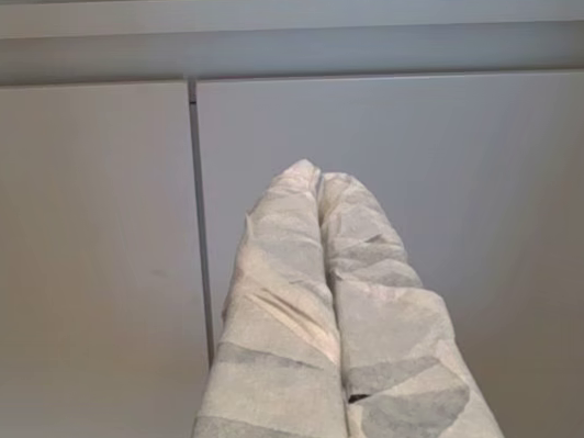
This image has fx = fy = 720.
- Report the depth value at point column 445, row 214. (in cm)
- 44.6 cm
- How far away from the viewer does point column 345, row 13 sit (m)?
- 0.362 m
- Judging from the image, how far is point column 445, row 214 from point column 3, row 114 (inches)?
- 10.5 in
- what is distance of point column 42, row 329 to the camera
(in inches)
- 19.0 in
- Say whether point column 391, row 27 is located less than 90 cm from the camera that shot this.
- Yes
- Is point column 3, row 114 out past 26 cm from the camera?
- Yes
